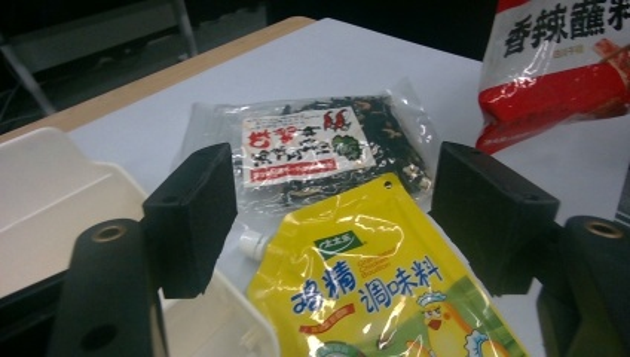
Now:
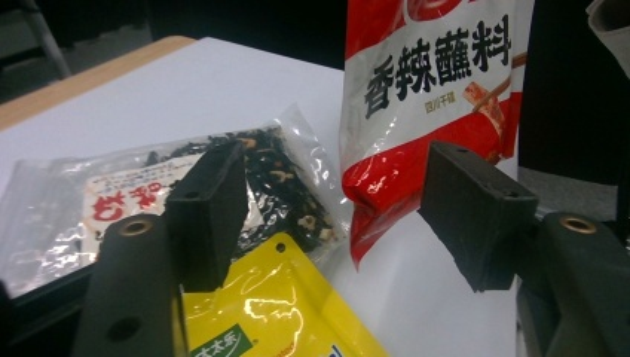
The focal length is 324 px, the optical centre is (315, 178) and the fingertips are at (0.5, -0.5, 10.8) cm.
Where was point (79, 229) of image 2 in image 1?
[241, 151]
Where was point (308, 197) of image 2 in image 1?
[412, 152]
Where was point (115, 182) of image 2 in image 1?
[262, 122]
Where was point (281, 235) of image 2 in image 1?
[390, 175]
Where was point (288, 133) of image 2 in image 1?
[398, 102]
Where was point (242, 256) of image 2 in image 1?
[356, 187]
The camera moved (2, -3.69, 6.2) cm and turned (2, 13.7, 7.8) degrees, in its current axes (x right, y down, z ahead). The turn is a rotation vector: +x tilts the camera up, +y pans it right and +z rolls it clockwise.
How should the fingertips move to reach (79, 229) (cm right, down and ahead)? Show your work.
Same point in image 1: (241, 151)
Lens distortion: small
With the camera's turn undone = (241, 151) rotated by (-2, -13.7, -7.8) degrees = (151, 177)
Disparity in x = 151 - 79 = 72 px
Pixels from centre = 151 - 315 = -164 px
Depth = (focal length * move right - pixels from centre * move ahead) / disparity = (324 * 2 - (-164) * 6.2) / 72 = (648 - (-1016.8)) / 72 = 1664.8 / 72 = 23.1 cm
Right of the camera ~ -17.0 cm
Down from the camera ~ 3.7 cm
Offset = (right, down, depth) - fingertips = (-17.0, 3.7, 23.1) - (0.5, -0.5, 10.8) = (-17.5, 4.2, 12.3) cm
Between the fingers? no
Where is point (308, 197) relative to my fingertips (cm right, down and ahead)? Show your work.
Same point in image 1: (412, 152)
Lens distortion: small
With the camera's turn undone = (412, 152) rotated by (-2, -13.7, -7.8) degrees = (328, 157)
Disparity in y = 157 - 197 = -40 px
Pixels from centre = 157 - 178 = -21 px
Depth = (focal length * move down - pixels from centre * move ahead) / disparity = (324 * (-3.69) - (-21) * 6.2) / (-40) = (-1195.56 - (-130.2)) / (-40) = -1065.36 / (-40) = 26.6 cm
Right of the camera = (x - centre x) * depth / focal length = (308 - 315) * 26.6 / 324 = -0.6 cm
Down from the camera = (y - centre y) * depth / focal length = (197 - 178) * 26.6 / 324 = 1.6 cm
Offset = (right, down, depth) - fingertips = (-0.6, 1.6, 26.6) - (0.5, -0.5, 10.8) = (-1.1, 2.1, 15.8) cm
Between the fingers? no
